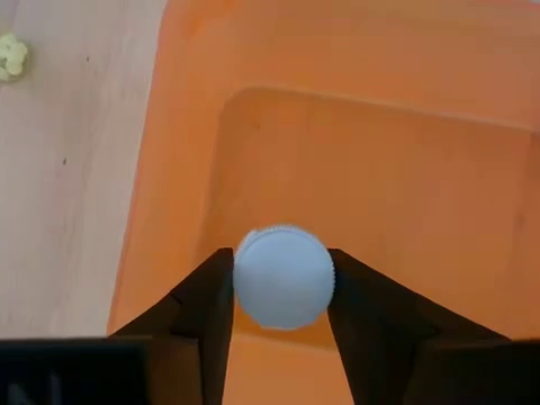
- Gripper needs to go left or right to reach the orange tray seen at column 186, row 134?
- I'd say left.
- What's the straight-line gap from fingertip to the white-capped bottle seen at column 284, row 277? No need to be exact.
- The fingertips are 2 centimetres from the white-capped bottle seen at column 284, row 277.
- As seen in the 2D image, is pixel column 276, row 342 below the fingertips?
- Yes.
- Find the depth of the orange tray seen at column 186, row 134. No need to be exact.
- It's 16 centimetres away.
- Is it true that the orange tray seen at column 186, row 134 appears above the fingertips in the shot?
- Yes.
